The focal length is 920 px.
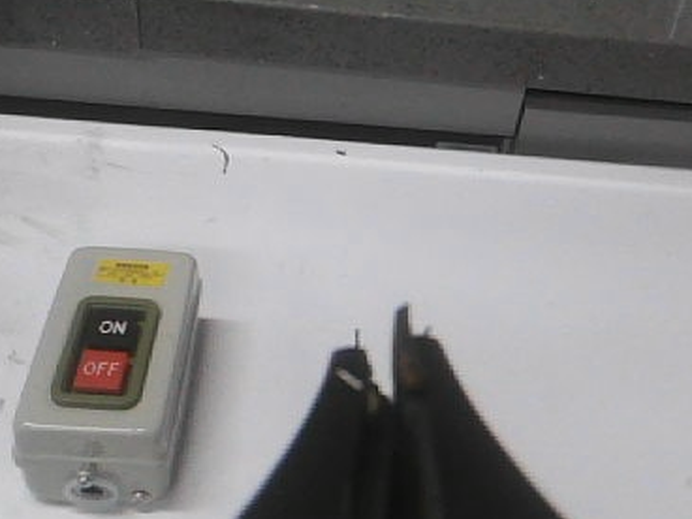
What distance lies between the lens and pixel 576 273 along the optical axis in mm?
498

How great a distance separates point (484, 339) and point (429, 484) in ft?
1.261

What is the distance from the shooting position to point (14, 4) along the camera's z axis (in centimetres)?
49.0

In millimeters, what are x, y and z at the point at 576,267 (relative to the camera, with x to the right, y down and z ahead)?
(125, 4, 501)

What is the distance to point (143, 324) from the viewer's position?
38.3cm

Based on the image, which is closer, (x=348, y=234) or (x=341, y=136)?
(x=348, y=234)

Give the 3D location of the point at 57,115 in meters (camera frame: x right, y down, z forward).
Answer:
(-0.173, -0.087, 0.558)

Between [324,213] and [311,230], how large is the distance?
0.051 feet

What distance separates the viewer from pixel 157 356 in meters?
0.376

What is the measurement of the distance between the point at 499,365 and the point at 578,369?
0.039 m

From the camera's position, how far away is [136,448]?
35.7 centimetres

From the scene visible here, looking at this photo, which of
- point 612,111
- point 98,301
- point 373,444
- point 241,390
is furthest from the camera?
point 612,111

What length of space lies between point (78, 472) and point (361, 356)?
28.6 cm

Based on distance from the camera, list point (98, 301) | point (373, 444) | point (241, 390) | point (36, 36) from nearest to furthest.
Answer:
point (373, 444) → point (98, 301) → point (241, 390) → point (36, 36)

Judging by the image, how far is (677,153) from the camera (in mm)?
570

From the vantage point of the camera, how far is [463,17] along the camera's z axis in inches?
19.49

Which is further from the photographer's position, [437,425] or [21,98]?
[21,98]

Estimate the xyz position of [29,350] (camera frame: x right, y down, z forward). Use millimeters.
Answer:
(-144, 41, 435)

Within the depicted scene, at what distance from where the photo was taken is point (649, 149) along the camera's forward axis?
22.38 inches

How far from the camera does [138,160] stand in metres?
0.532

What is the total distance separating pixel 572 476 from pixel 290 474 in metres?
0.352

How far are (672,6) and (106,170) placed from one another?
1.113 feet
